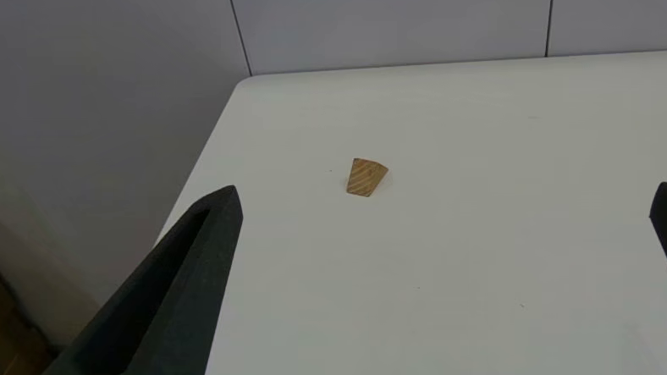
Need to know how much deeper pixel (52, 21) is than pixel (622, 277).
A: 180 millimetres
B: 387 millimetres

B

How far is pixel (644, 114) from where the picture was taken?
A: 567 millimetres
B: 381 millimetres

A

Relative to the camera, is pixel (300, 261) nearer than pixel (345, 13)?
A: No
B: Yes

B

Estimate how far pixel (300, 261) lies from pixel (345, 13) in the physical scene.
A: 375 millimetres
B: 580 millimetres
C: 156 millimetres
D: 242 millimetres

A

